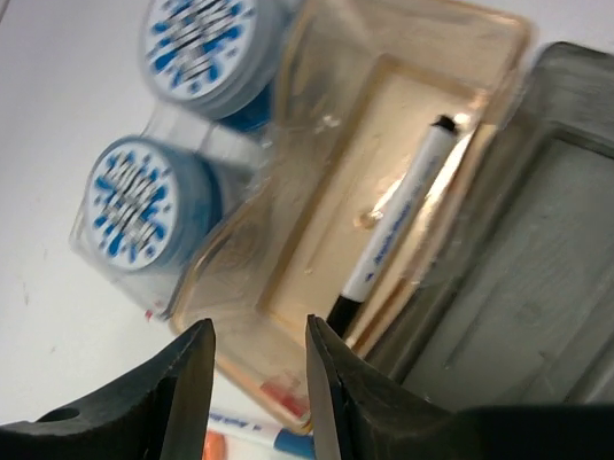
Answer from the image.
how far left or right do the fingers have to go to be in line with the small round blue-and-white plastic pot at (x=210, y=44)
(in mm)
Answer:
21 millimetres left
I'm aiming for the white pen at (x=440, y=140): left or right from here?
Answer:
right
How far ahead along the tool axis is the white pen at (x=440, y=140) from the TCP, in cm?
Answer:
9.3 centimetres
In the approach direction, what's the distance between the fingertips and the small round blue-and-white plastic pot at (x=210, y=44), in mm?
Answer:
107 millimetres
